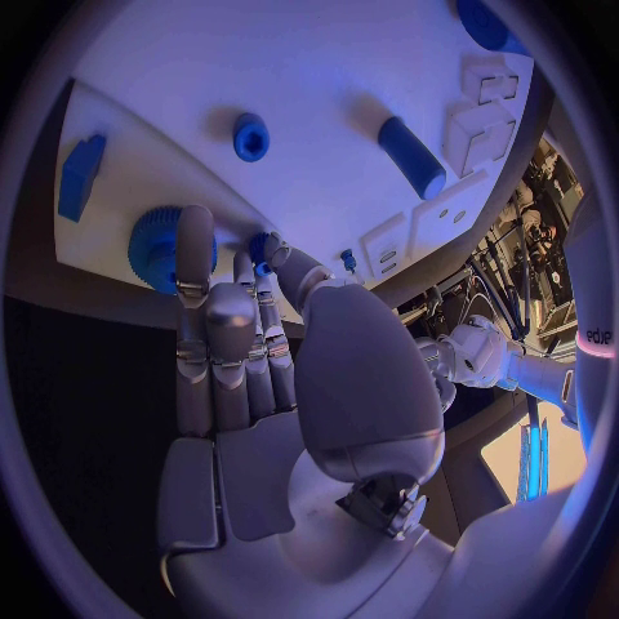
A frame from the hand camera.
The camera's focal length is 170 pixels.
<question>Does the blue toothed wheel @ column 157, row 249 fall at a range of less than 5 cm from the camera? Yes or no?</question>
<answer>No.</answer>
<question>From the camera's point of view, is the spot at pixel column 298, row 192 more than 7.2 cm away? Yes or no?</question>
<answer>Yes.</answer>
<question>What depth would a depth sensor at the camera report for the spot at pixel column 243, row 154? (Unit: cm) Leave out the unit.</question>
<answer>5.1</answer>
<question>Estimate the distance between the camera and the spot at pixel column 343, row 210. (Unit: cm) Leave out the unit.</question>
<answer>12.5</answer>
